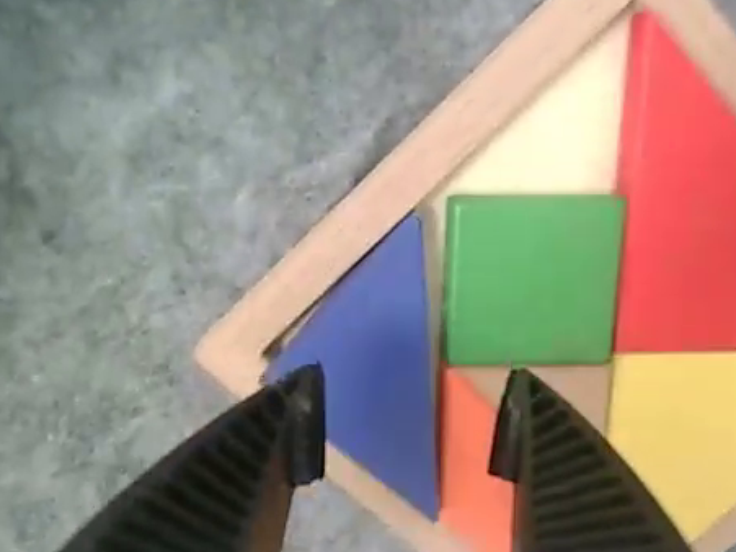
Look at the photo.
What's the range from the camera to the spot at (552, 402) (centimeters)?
approximately 11.8 centimeters
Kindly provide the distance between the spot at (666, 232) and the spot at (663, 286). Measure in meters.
approximately 0.011 meters
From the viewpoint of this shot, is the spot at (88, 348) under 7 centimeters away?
nope
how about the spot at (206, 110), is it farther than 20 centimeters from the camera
nope
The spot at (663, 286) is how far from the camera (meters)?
approximately 0.156 meters
